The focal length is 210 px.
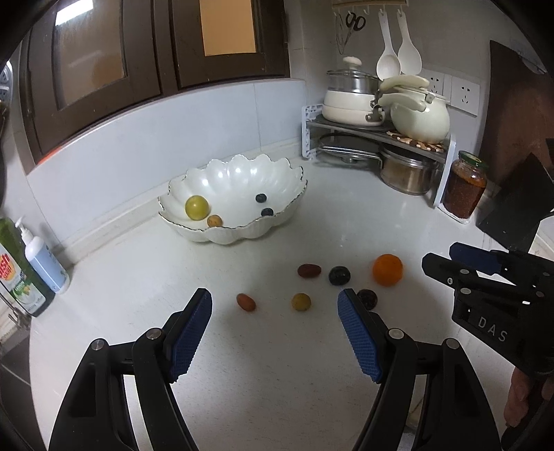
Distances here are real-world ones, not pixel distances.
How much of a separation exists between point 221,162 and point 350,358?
0.470 m

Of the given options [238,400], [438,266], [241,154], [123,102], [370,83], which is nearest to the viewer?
[438,266]

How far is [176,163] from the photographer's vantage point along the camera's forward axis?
43.2cm

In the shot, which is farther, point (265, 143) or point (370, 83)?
point (265, 143)

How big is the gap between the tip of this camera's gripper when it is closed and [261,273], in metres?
0.174

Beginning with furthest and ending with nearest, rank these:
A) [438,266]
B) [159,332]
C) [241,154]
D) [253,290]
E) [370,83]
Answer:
[241,154] > [370,83] > [253,290] > [438,266] > [159,332]

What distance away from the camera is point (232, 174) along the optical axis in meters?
0.483

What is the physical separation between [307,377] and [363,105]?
537 millimetres

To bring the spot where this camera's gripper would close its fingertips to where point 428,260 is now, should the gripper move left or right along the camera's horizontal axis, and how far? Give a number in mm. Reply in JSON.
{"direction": "right", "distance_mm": 121}

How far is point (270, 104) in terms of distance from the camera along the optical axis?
1.637ft

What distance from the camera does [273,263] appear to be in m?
0.316

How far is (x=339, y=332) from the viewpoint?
0.734 ft

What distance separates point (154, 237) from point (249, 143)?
0.337 meters

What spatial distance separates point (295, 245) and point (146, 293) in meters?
0.253

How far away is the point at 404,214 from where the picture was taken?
0.385 m

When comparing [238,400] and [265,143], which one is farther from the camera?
[265,143]

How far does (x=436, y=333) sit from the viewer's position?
19.5 cm

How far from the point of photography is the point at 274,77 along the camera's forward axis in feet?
1.701

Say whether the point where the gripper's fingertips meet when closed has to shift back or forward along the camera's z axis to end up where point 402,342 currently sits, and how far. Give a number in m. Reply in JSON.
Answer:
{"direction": "back", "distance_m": 0.068}

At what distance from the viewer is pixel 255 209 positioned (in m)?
0.411

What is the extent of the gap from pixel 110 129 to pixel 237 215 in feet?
1.075

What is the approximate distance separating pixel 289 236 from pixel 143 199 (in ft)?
1.109

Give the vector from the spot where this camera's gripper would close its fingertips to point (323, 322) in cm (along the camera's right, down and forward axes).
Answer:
(5.9, 6.9, 10.7)

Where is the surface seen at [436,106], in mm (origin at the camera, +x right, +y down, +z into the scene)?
(352, -280, 299)

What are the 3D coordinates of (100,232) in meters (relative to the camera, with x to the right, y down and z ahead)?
(-0.394, -0.005, 0.365)

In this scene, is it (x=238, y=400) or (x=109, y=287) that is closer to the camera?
(x=238, y=400)

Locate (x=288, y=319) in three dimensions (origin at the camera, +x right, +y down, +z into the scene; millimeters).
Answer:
(17, 101, 245)
